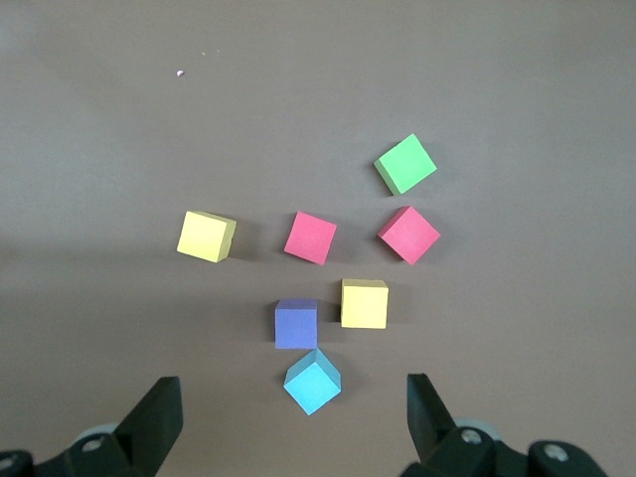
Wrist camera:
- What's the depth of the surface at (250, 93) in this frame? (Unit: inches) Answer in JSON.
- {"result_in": 22.9}
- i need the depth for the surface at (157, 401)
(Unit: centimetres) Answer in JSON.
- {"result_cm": 12.7}
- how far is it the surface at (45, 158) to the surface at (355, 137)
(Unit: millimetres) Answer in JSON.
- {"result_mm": 484}
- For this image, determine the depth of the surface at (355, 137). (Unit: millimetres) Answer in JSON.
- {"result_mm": 583}
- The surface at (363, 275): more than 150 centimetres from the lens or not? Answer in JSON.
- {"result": false}
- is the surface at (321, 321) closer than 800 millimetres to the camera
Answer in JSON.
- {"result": true}
